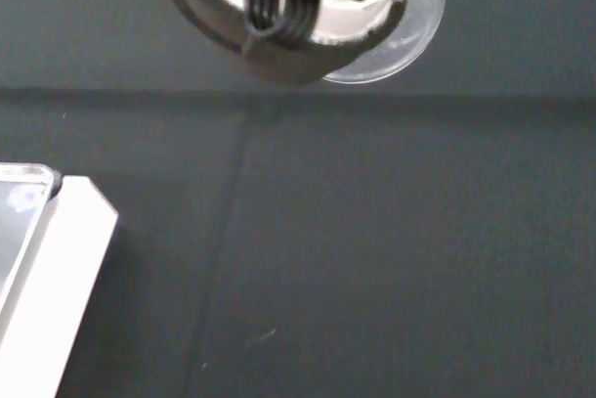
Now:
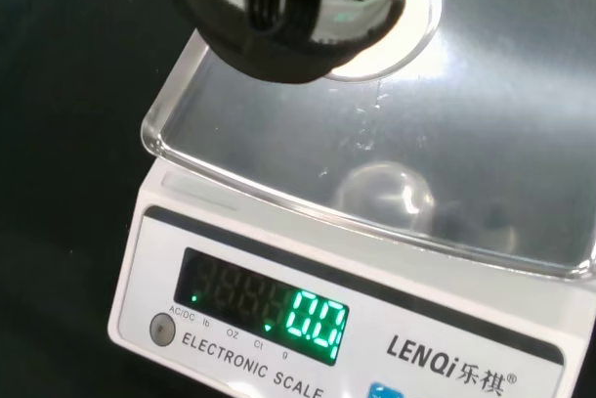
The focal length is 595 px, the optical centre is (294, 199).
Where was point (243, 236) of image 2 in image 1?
out of view
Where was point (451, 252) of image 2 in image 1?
out of view
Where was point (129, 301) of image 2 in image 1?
out of view
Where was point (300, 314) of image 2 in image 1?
out of view
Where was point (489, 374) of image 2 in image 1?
out of view
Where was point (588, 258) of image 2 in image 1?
out of view
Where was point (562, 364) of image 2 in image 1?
out of view
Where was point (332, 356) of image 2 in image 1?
out of view
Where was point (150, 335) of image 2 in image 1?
out of view
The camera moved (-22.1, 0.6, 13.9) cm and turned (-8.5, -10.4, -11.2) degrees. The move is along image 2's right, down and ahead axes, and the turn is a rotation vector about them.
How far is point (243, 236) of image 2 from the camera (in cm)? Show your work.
In image 1: out of view, so can't triangulate
Estimated depth ≈ 25.1 cm
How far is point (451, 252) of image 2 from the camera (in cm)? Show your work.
In image 1: out of view, so can't triangulate
Estimated depth ≈ 20.5 cm
